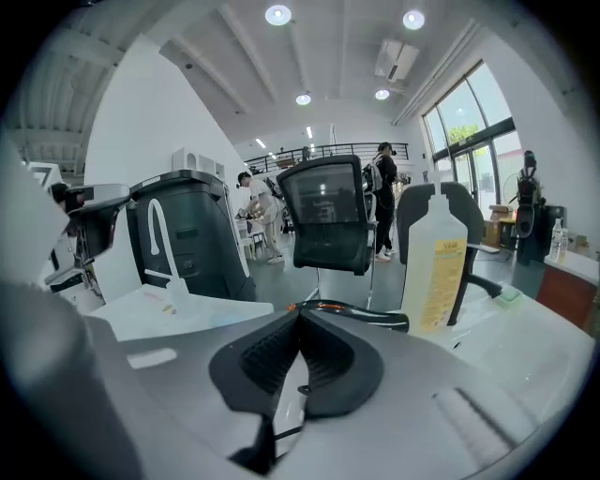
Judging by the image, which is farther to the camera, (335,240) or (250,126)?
(250,126)

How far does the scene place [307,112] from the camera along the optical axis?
415.1cm

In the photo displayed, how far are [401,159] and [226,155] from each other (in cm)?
597.7

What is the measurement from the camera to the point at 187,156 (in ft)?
4.749

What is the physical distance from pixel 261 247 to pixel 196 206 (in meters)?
2.818

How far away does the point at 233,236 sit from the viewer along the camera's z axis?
2.978ft

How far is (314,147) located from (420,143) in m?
4.042

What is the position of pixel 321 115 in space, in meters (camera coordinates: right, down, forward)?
(0.698, -4.553, 4.241)

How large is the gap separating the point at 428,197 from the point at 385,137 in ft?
20.065

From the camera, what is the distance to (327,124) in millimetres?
4503

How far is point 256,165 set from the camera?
18.178 ft

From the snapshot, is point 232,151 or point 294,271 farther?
point 232,151

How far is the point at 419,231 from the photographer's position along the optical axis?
0.198m

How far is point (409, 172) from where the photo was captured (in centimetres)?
452.6

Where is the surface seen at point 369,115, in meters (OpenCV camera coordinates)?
(2.506, -4.560, 3.958)

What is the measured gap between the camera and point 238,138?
493.8 cm

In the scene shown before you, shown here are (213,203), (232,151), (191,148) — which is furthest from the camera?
(232,151)

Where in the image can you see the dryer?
(361, 317)
